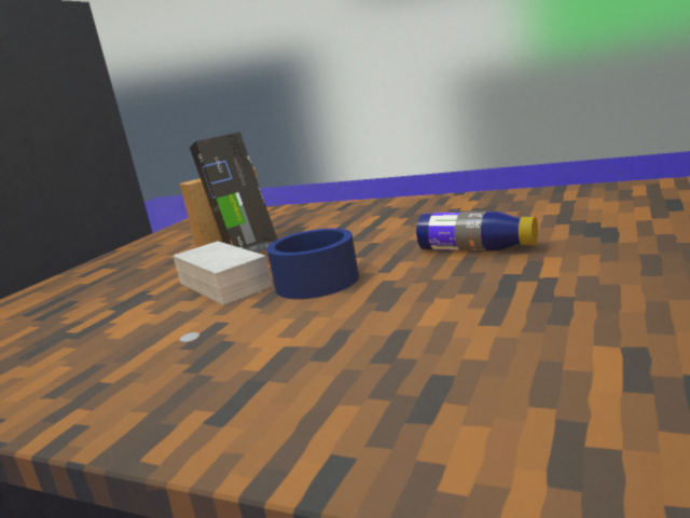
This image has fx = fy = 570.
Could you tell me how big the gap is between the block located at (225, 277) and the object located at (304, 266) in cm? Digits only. 0.5
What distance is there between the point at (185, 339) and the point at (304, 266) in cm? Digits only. 13.3
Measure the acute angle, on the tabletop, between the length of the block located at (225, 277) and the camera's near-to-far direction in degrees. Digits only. 34
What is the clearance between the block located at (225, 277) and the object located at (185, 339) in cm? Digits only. 6.6
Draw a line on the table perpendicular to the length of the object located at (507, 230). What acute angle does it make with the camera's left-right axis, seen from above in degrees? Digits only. 57
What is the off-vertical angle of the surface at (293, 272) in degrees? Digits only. 0
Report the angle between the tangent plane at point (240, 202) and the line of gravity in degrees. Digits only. 17
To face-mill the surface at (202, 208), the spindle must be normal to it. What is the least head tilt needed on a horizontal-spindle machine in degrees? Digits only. 0
